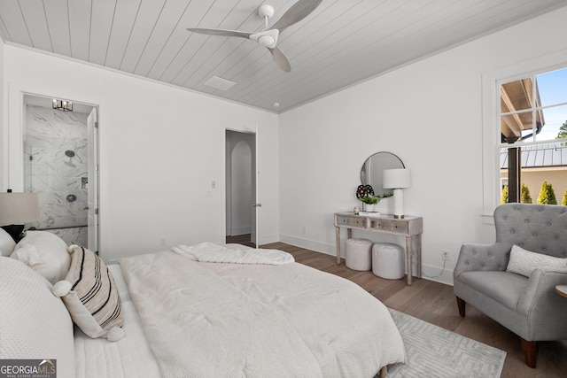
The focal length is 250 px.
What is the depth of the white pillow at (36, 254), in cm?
115.9
